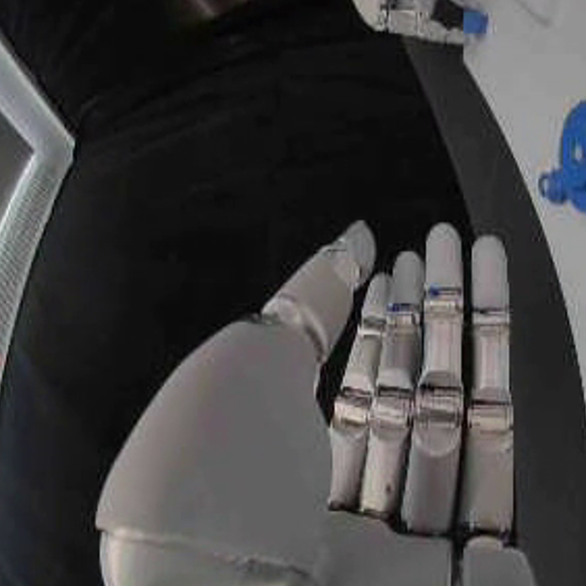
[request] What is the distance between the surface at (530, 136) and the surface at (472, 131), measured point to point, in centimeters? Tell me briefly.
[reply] The surface at (472, 131) lies at a distance from the surface at (530, 136) of about 13.4 cm.
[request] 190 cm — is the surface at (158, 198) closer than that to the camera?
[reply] Yes
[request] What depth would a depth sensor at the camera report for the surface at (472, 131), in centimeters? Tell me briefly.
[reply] The range from the camera to the surface at (472, 131) is 30.3 cm.
